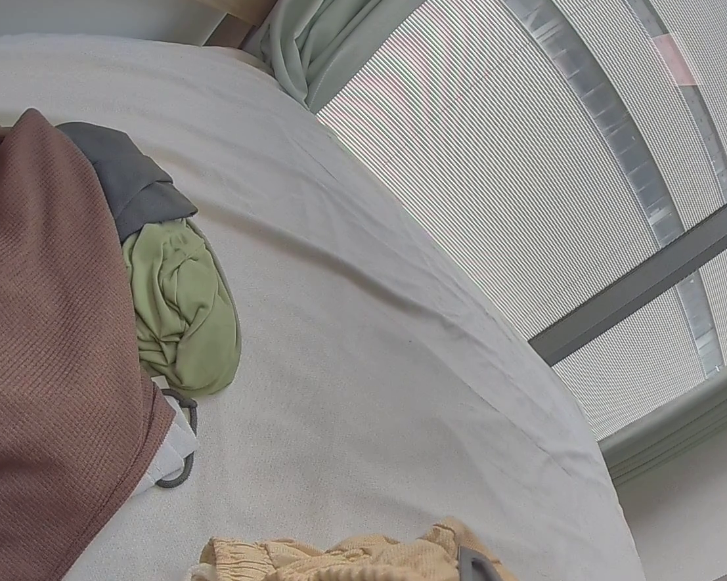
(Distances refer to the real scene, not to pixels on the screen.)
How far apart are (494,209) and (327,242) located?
2.935ft

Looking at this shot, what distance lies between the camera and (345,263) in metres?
0.511

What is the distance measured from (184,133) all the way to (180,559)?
0.488 metres

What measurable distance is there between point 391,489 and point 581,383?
1467 millimetres

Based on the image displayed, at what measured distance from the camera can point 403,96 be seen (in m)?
1.094

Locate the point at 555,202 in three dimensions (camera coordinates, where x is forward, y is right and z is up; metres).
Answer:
(1.162, 0.694, 0.363)

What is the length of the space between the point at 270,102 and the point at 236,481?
86.8 cm

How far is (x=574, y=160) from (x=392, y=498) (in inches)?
50.39

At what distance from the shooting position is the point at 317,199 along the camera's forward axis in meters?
0.621

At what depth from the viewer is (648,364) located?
1.234 metres

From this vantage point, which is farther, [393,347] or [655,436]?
[655,436]

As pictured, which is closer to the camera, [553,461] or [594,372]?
[553,461]

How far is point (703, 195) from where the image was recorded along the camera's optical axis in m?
0.998

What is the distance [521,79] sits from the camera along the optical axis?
100.0cm

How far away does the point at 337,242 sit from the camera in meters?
0.560

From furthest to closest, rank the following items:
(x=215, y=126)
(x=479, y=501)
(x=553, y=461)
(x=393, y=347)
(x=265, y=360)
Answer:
(x=553, y=461) → (x=215, y=126) → (x=393, y=347) → (x=479, y=501) → (x=265, y=360)

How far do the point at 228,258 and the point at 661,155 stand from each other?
1483 millimetres

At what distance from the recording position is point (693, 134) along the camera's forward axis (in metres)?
0.914

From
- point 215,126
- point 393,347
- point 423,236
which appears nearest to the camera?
point 393,347

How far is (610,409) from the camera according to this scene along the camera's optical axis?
1367 mm

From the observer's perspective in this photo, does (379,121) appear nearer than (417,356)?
No

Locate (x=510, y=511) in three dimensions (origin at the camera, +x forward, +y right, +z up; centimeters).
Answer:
(37.7, 19.9, -30.6)

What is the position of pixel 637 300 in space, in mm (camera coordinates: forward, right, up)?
(1114, 1097, 17)
